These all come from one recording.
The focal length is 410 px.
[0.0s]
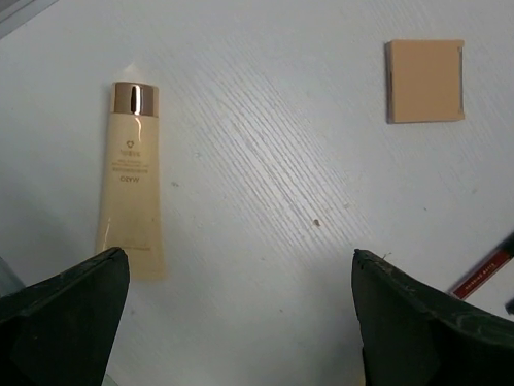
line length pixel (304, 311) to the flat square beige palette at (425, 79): 22.0 centimeters.
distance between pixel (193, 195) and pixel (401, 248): 18.8 centimeters.
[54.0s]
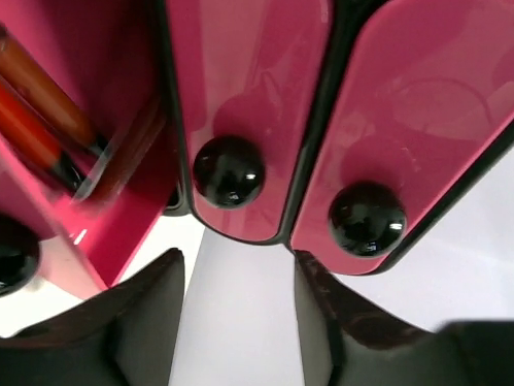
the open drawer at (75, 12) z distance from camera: 16.4 centimeters.
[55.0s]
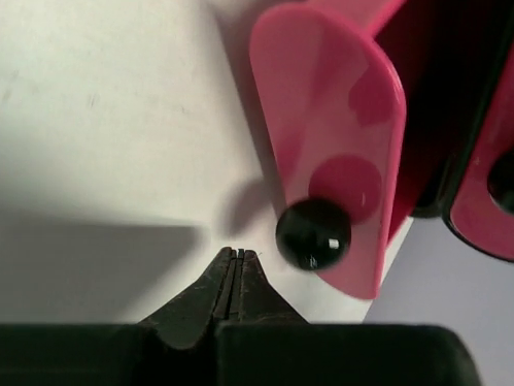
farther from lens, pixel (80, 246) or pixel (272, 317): Pixel (80, 246).
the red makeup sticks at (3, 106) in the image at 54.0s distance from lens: 13.4 centimeters.
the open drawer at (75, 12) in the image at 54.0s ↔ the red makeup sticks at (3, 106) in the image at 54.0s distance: 5.4 centimeters.
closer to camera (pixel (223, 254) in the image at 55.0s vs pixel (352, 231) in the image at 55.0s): Pixel (223, 254) in the image at 55.0s.
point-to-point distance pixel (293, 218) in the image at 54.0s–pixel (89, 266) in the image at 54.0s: 10.0 centimeters.
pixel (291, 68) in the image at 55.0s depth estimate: 11.8 centimeters.
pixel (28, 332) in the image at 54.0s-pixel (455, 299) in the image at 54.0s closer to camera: Pixel (28, 332) in the image at 54.0s.
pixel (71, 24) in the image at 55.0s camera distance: 8.6 centimeters.
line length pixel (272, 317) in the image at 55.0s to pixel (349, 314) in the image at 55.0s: 44.5 centimeters.
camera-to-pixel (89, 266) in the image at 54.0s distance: 16.7 centimeters.
